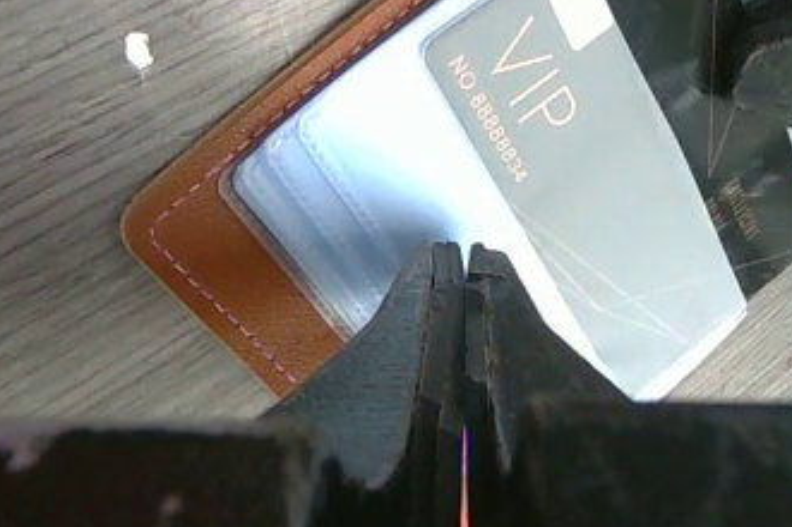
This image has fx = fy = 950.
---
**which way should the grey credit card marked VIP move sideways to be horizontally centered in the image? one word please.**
left

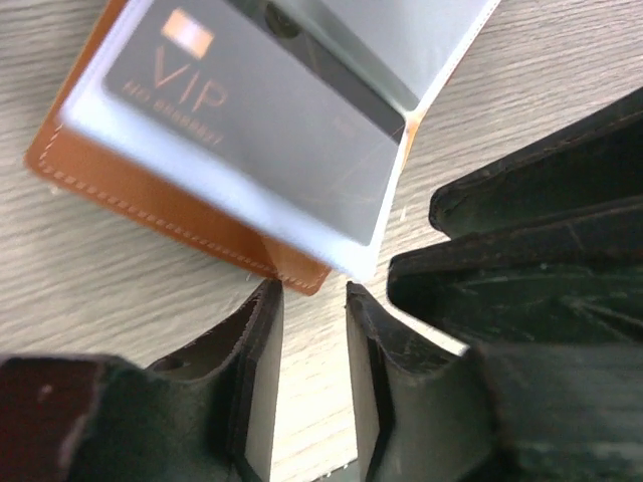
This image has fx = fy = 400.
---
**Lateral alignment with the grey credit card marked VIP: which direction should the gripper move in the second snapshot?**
left

